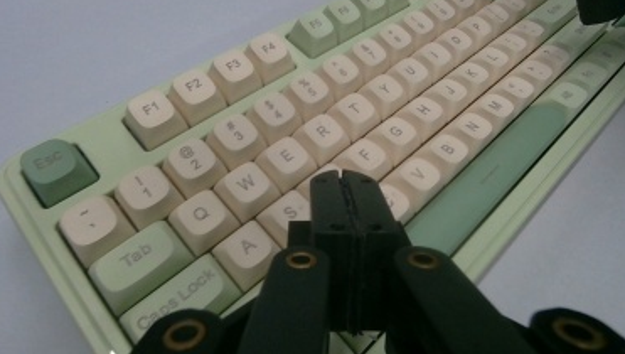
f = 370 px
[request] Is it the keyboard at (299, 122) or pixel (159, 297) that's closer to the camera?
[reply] Pixel (159, 297).
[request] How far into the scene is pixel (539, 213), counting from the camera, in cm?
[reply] ~16.9 cm.
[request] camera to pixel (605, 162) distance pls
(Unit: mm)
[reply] ~190 mm.
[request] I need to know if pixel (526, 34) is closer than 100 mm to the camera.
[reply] Nope.
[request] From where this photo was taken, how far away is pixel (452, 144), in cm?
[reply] ~14.9 cm.
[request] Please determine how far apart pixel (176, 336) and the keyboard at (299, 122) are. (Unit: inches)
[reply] ~4.1 in.
